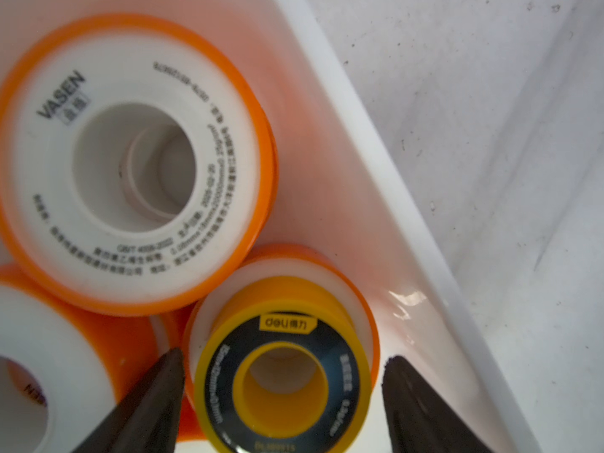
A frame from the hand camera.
The shallow white plastic storage box @ 381,171 stays where it is. Does the printed orange spool @ 140,81 need to be moved left or right to reach it?
right

From the camera's perspective, does the hand sit right or left of the black-and-yellow sealing-tape spool @ 343,392?
left

Should the gripper go down or up in the frame to narrow its gap to the printed orange spool @ 140,81?
up

Which vertical direction in the frame gets the black-and-yellow sealing-tape spool @ 343,392 over to the shallow white plastic storage box @ 381,171?
up

